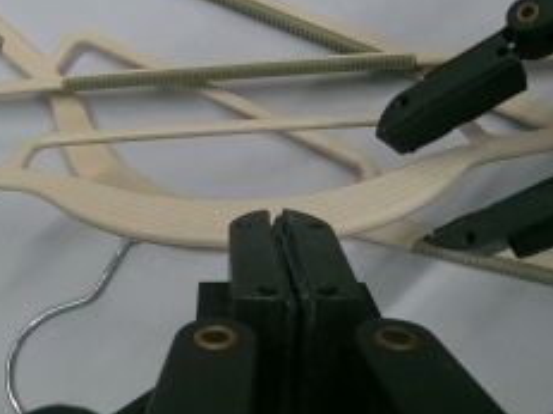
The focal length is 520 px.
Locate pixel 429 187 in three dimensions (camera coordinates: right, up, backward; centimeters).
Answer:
(4.2, 0.5, -15.0)

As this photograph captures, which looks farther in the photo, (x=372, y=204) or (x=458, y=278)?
(x=458, y=278)

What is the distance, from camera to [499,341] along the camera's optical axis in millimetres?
195

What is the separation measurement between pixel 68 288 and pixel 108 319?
0.021 metres

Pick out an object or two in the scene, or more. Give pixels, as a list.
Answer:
- top hanger (111, 209)

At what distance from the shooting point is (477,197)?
0.217m

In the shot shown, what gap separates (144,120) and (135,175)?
0.028 metres

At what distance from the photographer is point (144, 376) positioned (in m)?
0.181

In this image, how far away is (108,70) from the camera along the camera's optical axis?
229 millimetres

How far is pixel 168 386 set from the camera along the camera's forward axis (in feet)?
0.197

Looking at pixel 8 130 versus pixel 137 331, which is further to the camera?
pixel 8 130

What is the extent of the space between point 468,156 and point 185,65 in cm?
13.1

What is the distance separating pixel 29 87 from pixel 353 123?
0.141m

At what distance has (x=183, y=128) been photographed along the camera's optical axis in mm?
216

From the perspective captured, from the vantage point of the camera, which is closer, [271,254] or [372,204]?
[271,254]

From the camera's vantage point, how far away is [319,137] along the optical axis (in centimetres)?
22.0

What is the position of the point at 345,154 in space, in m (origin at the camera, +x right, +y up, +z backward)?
(0.028, 0.021, -0.217)

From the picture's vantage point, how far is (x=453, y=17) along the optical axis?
0.832 ft
